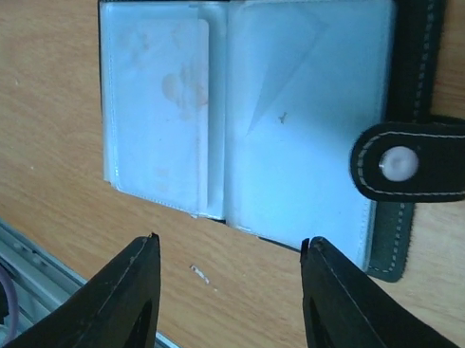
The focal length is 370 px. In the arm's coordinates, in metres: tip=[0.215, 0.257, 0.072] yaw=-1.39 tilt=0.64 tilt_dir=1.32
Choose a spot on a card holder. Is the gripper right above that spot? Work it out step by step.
Card holder: at (354, 96)
Spot straight below the gripper: (310, 192)
Offset right in the picture ≈ 0.014 m
Offset up in the picture ≈ 0.037 m
Picture right, in the arm's axes = (cos(yaw), sin(yaw)) = (cos(-1.39), sin(-1.39)) = (0.180, -0.984)
Picture up, in the arm's axes = (-sin(yaw), cos(yaw)) = (0.984, 0.180)
Move = offset right * picture right + offset up * picture up = 0.014 * (0.180, -0.984) + 0.037 * (0.984, 0.180) = (0.039, -0.007) m
Goal = tip + move = (0.215, 0.257) + (0.039, -0.007) = (0.254, 0.250) m
Length of the move = sqrt(0.039^2 + (-0.007)^2) = 0.040 m
Lined up (within 0.02 m)? 0.040 >= 0.02, so no
